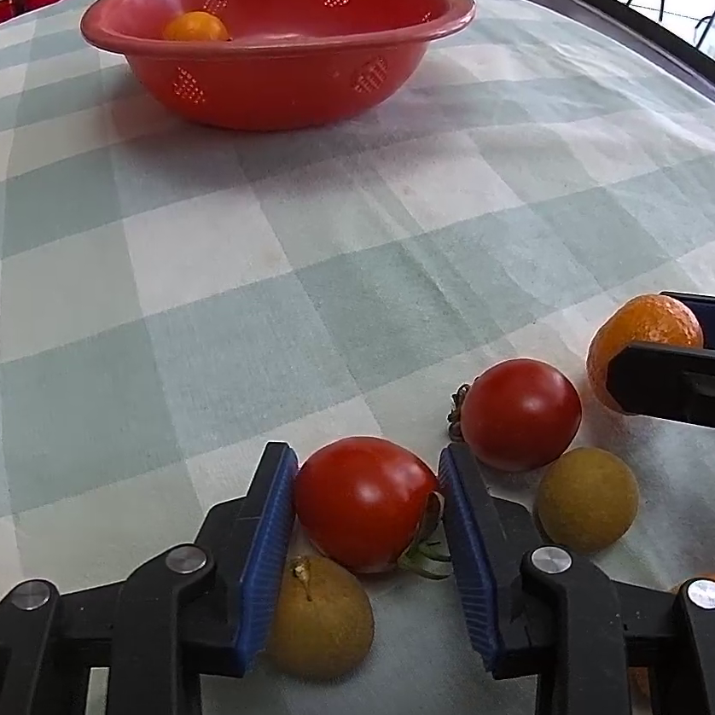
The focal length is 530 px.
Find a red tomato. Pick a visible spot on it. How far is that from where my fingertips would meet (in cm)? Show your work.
Where the fingertips would meet: pixel (366, 466), depth ≈ 13.1 cm
Red tomato: pixel (363, 501), depth ≈ 10.4 cm
Ahead = object depth - fingertip depth = 10.4 - 13.1 = -2.7 cm
Right of the fingertips ≈ -0.1 cm
Down from the fingertips ≈ 0.0 cm
Total distance = √(ahead² + right² + down²) = √((-2.7)² + (-0.1)² + 0.0²) = 2.7 cm
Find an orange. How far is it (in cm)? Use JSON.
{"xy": [196, 27], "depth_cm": 24.3}
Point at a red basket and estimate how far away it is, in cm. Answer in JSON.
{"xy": [290, 104], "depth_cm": 20.6}
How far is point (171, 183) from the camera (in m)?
0.203
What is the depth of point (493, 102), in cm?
27.7
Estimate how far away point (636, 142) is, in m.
0.274
